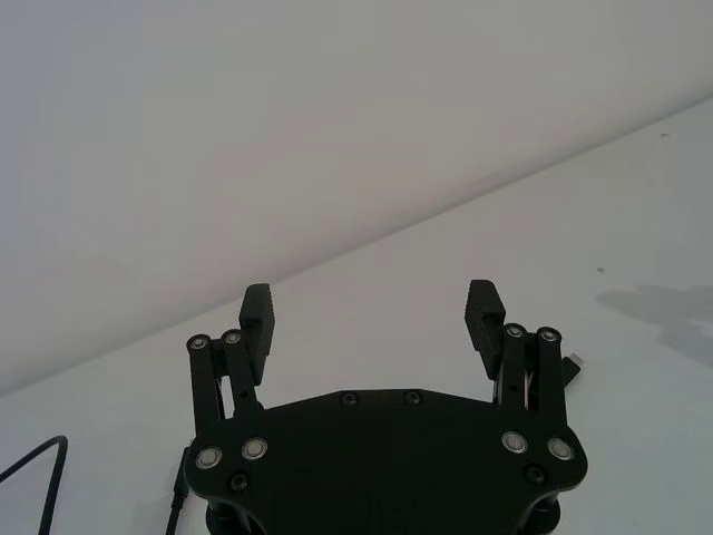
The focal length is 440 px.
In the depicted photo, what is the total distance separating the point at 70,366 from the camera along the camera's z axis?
1.349 feet

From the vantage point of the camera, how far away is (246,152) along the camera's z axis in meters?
0.395

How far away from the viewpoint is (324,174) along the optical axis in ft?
1.427

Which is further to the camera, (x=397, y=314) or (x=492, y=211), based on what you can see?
(x=492, y=211)

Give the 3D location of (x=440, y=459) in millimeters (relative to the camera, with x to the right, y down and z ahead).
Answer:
(20, 44, 101)

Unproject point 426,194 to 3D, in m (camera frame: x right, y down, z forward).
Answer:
(0.080, -0.084, 0.495)

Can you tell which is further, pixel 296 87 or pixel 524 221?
pixel 524 221

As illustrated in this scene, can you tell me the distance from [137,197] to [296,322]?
17.9cm

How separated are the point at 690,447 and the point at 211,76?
420 millimetres

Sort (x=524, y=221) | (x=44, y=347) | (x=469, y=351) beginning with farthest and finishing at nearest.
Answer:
(x=524, y=221) → (x=44, y=347) → (x=469, y=351)

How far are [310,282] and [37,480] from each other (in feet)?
0.934

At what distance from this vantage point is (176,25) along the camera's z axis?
34.1 cm

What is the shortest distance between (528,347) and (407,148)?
356 mm

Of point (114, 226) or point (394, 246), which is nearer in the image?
point (114, 226)

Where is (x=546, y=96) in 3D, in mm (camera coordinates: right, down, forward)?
(230, -209, 525)

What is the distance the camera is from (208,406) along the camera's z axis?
0.130m

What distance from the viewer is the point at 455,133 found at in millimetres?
486

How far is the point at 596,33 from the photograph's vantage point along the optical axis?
51.4 cm

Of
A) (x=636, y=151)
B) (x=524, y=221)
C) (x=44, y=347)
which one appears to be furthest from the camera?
(x=636, y=151)

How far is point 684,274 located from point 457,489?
33.5cm

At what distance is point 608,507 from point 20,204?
0.441 meters

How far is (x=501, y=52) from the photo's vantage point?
0.478 meters

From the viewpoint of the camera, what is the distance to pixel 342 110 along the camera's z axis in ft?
1.384
